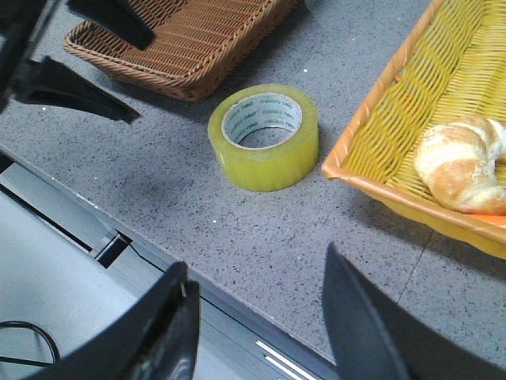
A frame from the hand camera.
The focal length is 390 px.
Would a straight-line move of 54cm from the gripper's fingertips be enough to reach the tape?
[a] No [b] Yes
b
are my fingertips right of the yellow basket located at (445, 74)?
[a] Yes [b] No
b
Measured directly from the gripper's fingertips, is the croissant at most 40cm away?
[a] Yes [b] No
a
